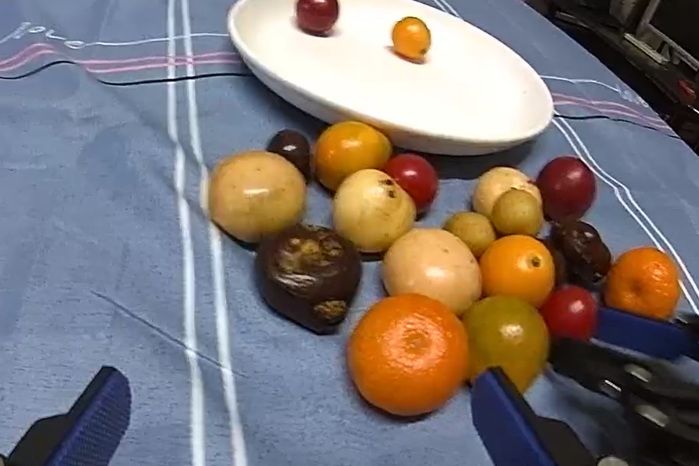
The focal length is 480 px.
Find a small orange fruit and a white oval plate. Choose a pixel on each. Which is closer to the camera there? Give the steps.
Small orange fruit: at (408, 351), depth ≈ 15.4 cm
White oval plate: at (473, 100), depth ≈ 34.7 cm
Comparison: 15.4 < 34.7
Closer to the camera: small orange fruit
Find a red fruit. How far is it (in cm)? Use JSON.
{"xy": [567, 183], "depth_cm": 25.1}
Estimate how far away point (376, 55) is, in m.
0.37
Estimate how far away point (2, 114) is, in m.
0.25
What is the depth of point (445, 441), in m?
0.16
